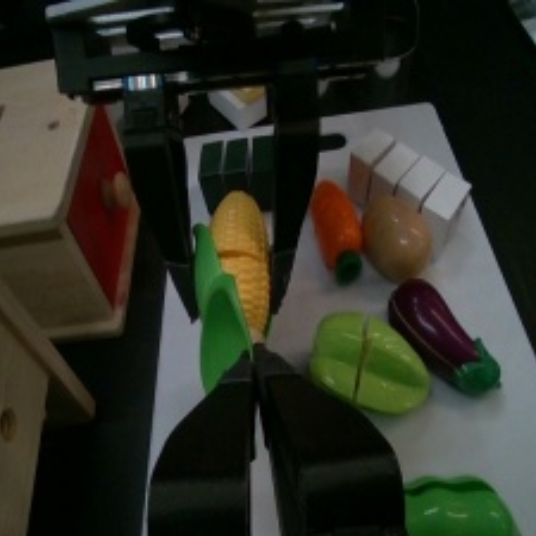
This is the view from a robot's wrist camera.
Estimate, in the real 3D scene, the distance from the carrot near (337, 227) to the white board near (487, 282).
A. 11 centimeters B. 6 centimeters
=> A
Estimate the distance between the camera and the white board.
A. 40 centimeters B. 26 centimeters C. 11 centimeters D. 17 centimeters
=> B
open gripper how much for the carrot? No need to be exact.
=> 3 centimeters
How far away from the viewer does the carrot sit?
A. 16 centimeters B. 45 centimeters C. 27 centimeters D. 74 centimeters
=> C
